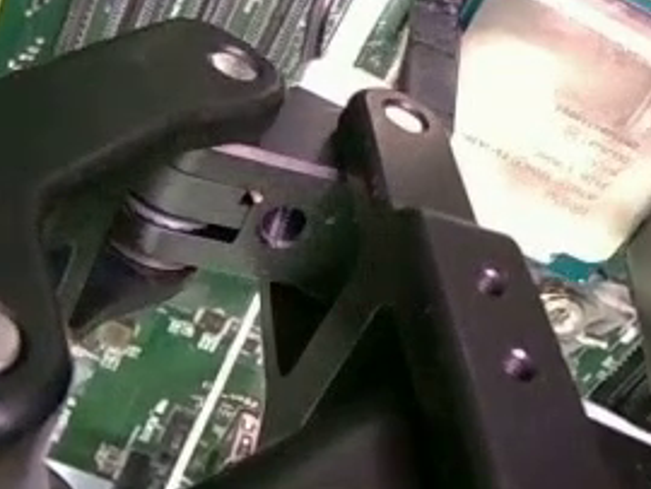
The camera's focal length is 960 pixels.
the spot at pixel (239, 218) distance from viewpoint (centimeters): 10.7
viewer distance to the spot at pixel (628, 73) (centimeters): 13.9
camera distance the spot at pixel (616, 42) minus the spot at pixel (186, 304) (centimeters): -6.4
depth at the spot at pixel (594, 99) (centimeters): 14.2
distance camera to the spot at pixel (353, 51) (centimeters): 15.6
